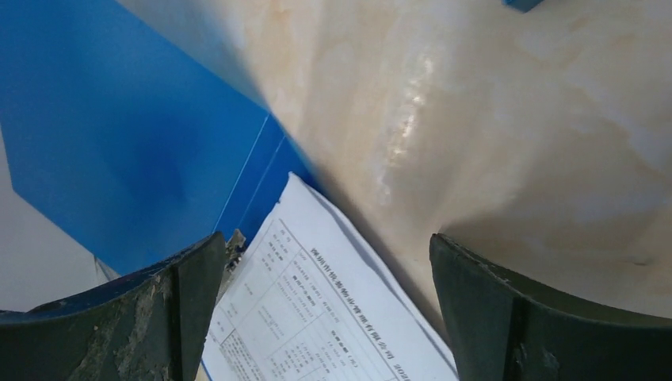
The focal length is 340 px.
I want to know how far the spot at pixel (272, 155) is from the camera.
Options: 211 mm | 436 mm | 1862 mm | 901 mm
211 mm
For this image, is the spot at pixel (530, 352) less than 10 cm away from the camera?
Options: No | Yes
Yes
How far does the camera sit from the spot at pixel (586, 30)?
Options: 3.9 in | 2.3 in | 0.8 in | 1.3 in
3.9 in
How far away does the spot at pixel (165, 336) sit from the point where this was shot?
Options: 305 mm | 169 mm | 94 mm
94 mm
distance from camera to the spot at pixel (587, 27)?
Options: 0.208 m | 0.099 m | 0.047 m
0.099 m
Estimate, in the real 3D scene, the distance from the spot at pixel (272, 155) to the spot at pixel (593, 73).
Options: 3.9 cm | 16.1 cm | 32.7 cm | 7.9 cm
16.1 cm
